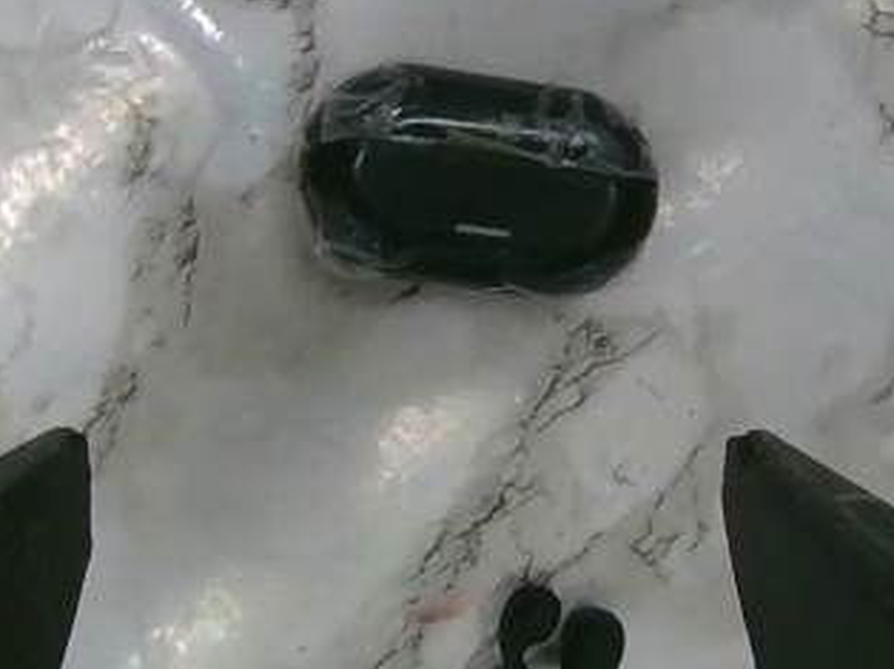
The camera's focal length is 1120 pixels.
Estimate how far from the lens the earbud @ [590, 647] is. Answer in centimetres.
Roughly 23.4 centimetres.
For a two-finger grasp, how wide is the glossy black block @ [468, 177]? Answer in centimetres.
Probably around 3.7 centimetres.
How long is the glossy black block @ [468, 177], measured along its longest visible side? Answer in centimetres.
It comes to about 6.4 centimetres.
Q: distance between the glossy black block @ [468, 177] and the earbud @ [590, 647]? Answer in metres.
They're about 0.105 metres apart.
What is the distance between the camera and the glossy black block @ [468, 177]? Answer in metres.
I'd estimate 0.196 metres.
